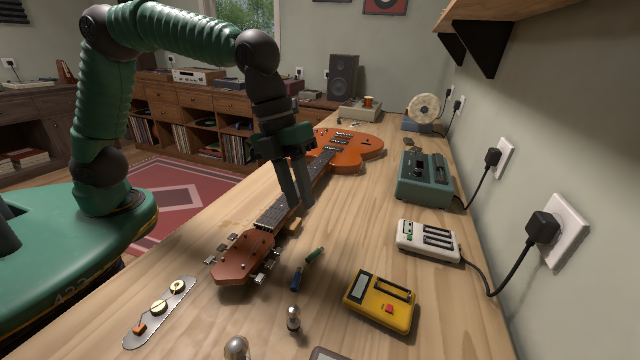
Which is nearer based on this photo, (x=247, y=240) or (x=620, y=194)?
(x=620, y=194)

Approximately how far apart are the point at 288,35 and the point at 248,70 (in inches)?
91.40

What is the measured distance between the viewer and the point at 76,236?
0.540 meters

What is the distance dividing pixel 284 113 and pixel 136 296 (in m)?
0.397

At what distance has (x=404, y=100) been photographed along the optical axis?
7.392 feet

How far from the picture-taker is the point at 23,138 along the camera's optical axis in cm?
255.4

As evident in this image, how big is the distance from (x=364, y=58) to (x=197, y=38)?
6.932ft

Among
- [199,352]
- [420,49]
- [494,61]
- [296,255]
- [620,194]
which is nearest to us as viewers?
[620,194]

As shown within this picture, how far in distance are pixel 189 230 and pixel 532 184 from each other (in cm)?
70.9

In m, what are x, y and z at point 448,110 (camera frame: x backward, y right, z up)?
(-1.508, 0.788, 0.426)

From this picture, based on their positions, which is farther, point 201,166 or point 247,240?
point 201,166

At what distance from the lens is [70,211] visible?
612 mm

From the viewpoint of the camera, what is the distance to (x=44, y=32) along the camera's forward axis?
259.5cm

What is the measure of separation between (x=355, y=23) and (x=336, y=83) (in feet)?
1.885

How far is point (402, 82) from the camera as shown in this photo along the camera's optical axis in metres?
2.193

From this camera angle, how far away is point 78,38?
9.391 feet

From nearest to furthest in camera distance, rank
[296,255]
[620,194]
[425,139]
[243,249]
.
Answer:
[620,194]
[243,249]
[296,255]
[425,139]

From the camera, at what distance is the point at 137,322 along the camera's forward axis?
0.377m

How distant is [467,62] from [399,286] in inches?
51.49

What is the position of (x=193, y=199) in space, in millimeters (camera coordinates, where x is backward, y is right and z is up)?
(-2169, -1115, -172)

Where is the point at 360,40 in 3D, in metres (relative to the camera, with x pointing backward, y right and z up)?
(-2.158, 0.355, 1.223)

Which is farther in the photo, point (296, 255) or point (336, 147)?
point (336, 147)

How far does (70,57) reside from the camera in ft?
9.289
